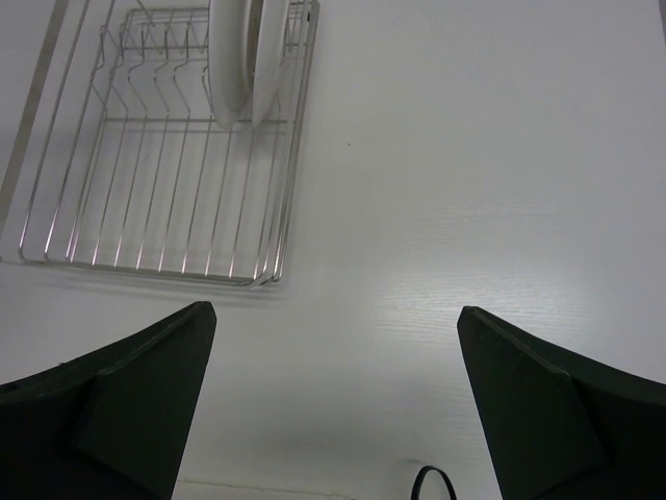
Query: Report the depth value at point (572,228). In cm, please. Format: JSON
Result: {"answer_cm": 43.1}
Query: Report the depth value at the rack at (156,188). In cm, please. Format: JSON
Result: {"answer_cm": 51.7}
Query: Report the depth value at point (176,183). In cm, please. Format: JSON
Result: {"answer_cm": 51.2}
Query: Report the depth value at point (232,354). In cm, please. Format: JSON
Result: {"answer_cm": 45.8}
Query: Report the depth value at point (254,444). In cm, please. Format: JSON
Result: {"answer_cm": 43.4}
